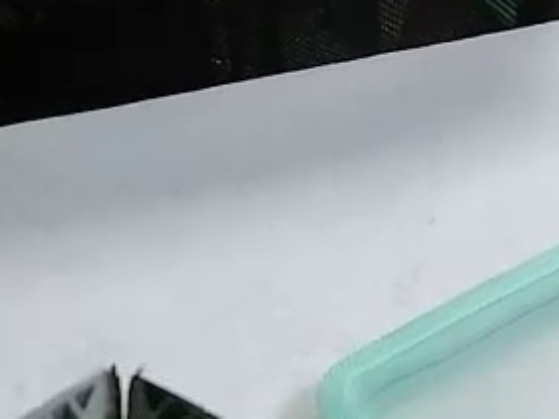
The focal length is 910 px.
Would you say the surface at <166, 283> is behind the surface at <67, 407>, depth-wise, from the camera's view? Write 1 for yes and 0 for no. 1
What's the depth of the surface at <158, 218> in this frame? About 375mm.
Tell me if the surface at <541, 359> is farther away than the surface at <109, 186>. Write 1 for yes and 0 for no. 0
